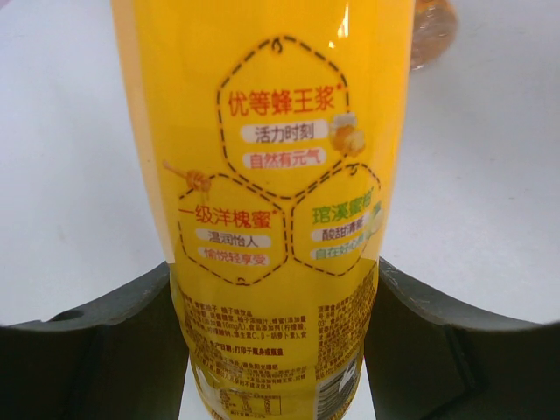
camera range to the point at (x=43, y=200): 37.9 centimeters
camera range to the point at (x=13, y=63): 45.1 centimeters
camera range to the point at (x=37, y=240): 36.8 centimeters
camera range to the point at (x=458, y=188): 27.1 centimeters
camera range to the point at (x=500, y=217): 25.9 centimeters
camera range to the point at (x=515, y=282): 24.6 centimeters
